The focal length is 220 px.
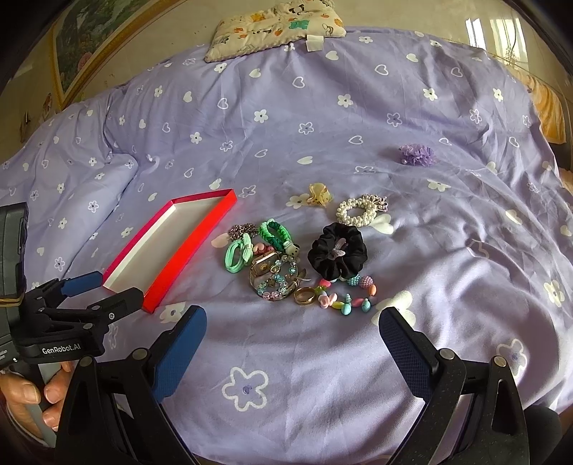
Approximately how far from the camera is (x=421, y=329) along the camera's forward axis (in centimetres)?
15.9

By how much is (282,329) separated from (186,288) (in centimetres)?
16.1

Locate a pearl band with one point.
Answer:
[360, 211]

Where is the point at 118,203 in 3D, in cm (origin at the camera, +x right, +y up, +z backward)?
(-68.7, 16.7, -66.9)

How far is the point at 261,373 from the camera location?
6.38 inches

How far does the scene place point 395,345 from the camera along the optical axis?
88 mm

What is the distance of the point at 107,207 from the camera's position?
24.20 inches

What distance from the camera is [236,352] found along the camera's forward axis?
178 mm

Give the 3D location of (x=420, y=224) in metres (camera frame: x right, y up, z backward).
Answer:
(0.181, 0.030, -0.270)

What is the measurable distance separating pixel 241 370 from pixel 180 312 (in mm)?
117

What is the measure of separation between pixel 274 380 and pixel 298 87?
2.224 ft

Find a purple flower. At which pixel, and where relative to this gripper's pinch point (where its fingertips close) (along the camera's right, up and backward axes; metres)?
(417, 154), offset (0.253, 0.219, -0.232)

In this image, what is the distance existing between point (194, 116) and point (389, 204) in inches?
25.89

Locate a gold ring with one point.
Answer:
[304,295]

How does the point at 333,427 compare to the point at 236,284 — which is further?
the point at 236,284

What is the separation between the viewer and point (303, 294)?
22.9 cm

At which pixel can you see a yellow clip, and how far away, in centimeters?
[320, 194], 33.1 centimeters

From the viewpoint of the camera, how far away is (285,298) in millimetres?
230

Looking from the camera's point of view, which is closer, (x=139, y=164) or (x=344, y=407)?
(x=344, y=407)

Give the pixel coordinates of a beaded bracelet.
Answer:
(275, 277)

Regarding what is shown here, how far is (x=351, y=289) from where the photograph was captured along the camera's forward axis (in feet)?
0.71

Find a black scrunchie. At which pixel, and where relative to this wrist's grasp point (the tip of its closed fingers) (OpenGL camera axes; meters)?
[336,254], offset (0.048, 0.027, -0.103)

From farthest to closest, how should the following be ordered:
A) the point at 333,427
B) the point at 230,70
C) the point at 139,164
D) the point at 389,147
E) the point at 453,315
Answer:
1. the point at 139,164
2. the point at 230,70
3. the point at 389,147
4. the point at 453,315
5. the point at 333,427
